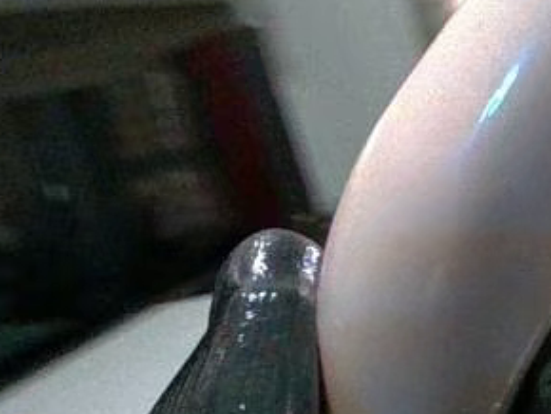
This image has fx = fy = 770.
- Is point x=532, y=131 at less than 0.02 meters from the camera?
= No
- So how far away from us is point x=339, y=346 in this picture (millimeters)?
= 66
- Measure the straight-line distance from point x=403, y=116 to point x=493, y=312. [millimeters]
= 18
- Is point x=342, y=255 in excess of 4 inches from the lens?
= No
